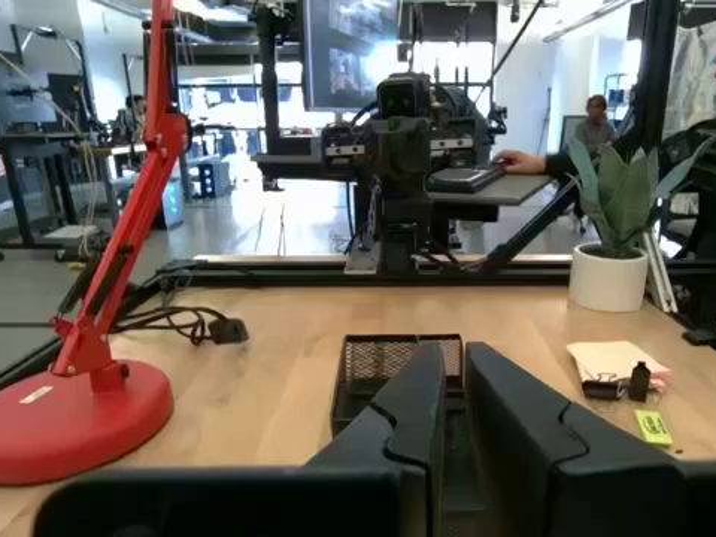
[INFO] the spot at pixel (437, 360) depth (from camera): 0.093 meters
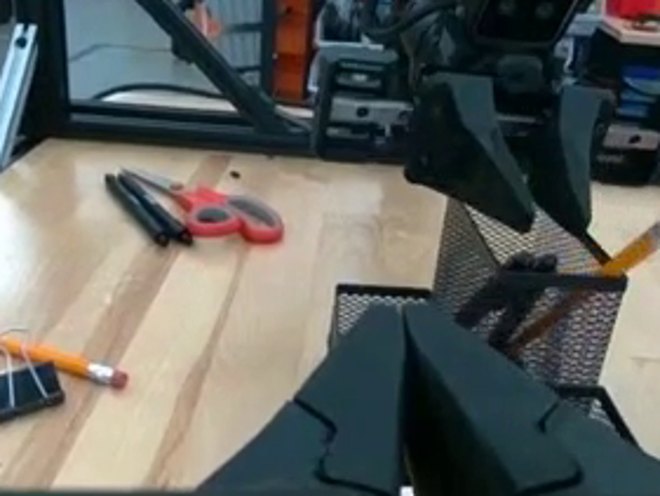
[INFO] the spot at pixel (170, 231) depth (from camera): 0.529 meters
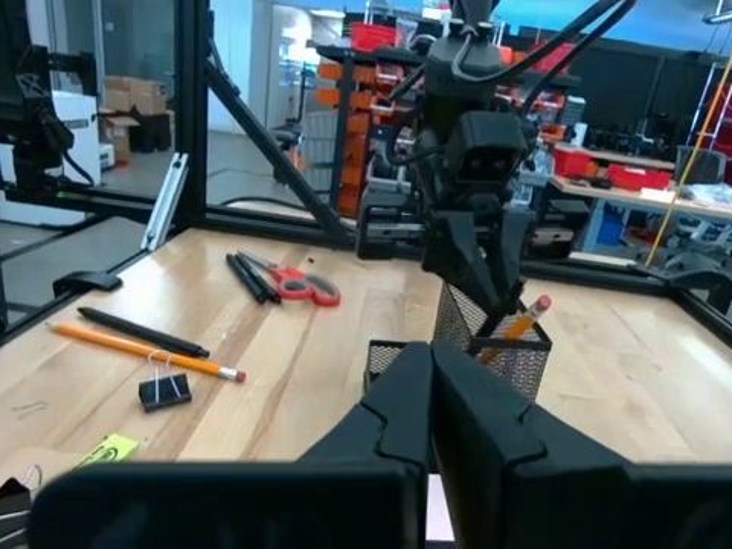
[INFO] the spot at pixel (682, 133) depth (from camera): 3.474 meters
